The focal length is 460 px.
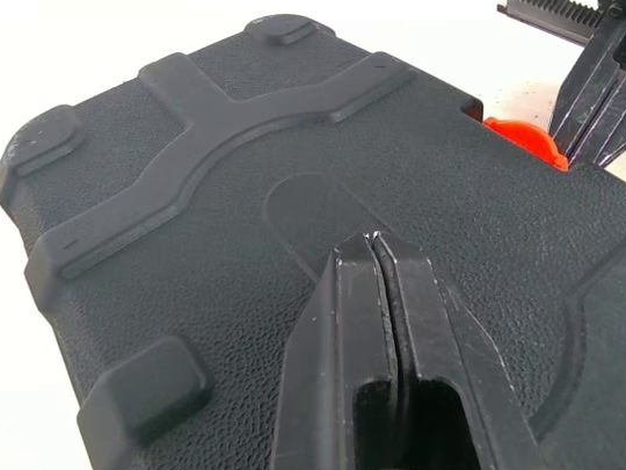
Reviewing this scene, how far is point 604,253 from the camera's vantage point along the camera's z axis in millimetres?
118

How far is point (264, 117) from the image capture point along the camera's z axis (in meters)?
0.164

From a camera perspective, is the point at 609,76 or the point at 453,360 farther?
the point at 609,76

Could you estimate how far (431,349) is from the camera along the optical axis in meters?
0.062

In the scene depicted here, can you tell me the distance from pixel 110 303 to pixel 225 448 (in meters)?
0.052

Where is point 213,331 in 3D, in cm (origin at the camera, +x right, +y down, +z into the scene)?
(-2.4, 2.3, 11.2)

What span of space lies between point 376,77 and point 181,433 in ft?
0.445

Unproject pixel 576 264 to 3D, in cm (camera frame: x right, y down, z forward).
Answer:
(6.8, 0.8, 11.5)

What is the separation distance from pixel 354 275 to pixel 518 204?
0.257 feet

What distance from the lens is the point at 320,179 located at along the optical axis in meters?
0.141

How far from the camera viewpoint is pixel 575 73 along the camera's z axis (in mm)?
143

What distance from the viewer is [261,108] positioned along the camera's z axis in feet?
0.552

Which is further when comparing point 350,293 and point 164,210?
point 164,210

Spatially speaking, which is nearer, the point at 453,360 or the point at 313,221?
the point at 453,360

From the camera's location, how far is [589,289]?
10.9 centimetres

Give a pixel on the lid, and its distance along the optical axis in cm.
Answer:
(313, 178), 14.2 cm

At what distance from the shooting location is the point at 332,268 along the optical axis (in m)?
0.076
